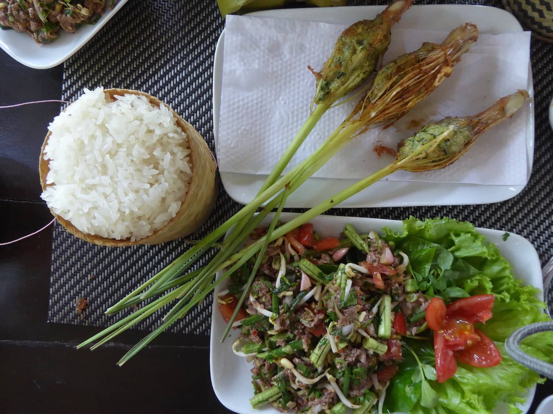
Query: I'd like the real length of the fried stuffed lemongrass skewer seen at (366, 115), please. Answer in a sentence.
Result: Tip to tip, the fried stuffed lemongrass skewer seen at (366, 115) measures about 37.8 centimeters.
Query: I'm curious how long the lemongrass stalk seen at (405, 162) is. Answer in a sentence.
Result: The longest side of the lemongrass stalk seen at (405, 162) is approximately 36.4 centimeters.
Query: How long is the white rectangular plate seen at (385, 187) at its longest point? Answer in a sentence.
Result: Taking its longest dimension, the white rectangular plate seen at (385, 187) measures about 26.0 centimeters.
